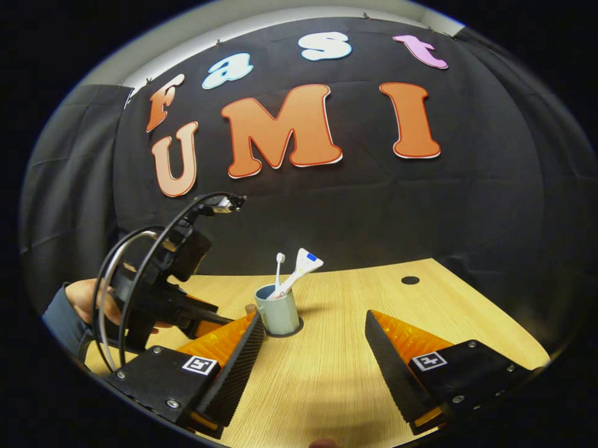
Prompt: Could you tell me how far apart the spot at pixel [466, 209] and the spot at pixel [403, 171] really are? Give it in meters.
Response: 0.272

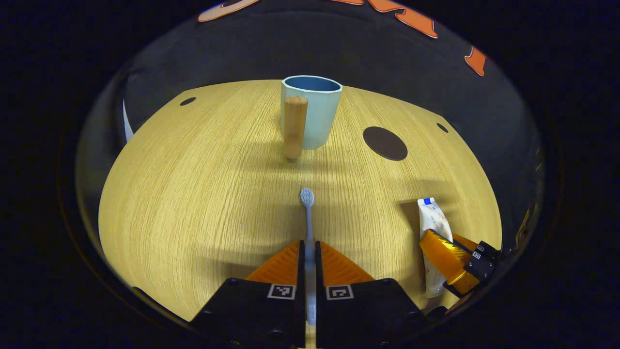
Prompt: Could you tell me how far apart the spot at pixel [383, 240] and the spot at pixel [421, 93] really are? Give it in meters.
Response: 0.599

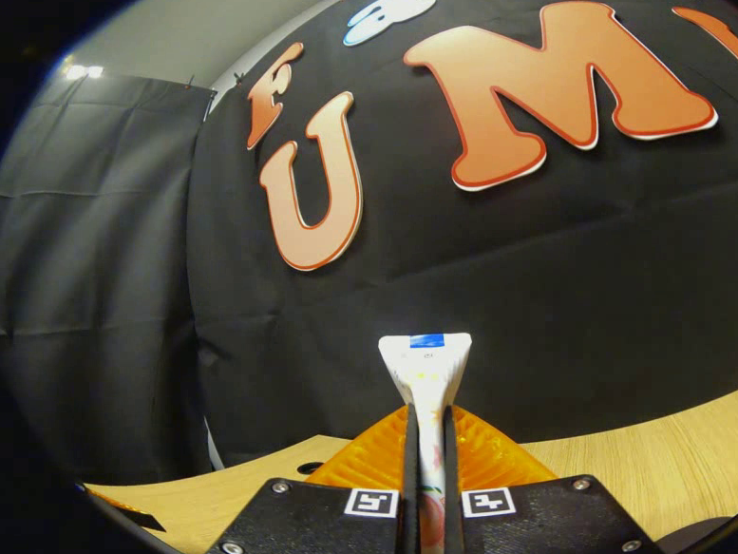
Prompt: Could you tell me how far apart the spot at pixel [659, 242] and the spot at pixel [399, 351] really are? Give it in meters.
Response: 0.290

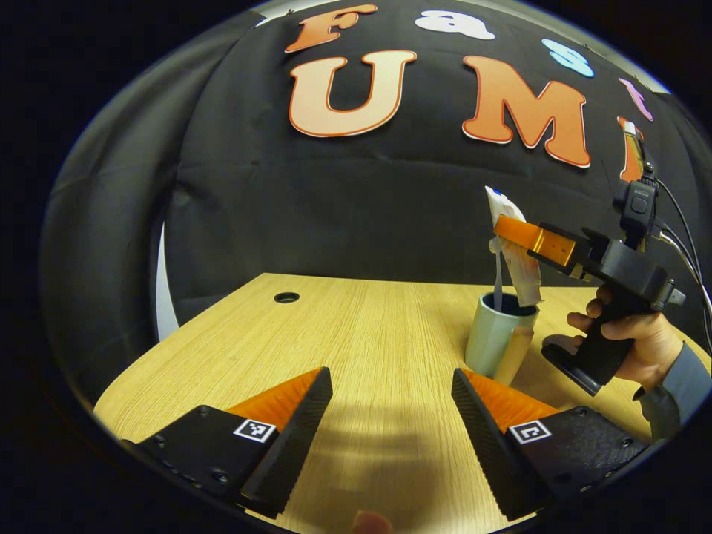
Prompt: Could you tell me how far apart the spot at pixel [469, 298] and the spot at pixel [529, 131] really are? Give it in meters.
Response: 0.518

